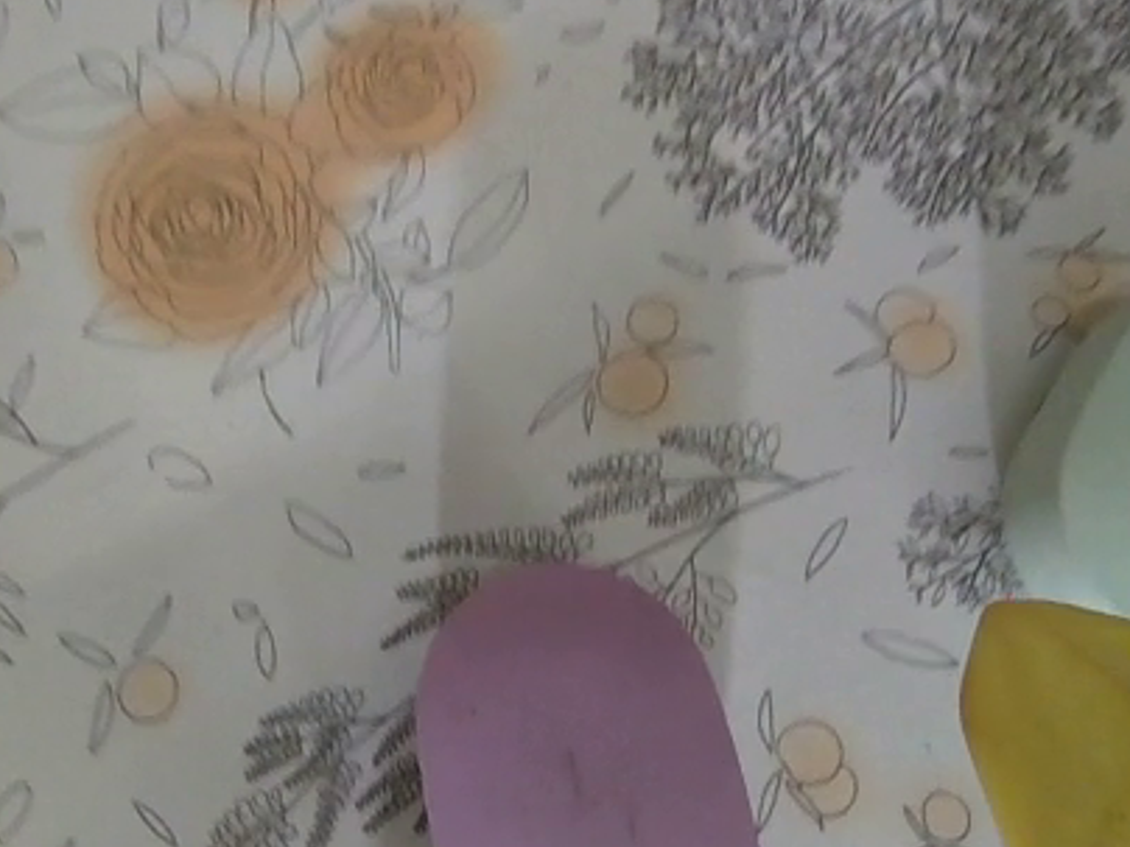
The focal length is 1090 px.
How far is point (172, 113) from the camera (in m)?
0.197
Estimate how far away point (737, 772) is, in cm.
13.7
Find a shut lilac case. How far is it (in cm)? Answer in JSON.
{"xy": [588, 761], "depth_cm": 13.6}
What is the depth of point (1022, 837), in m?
0.084
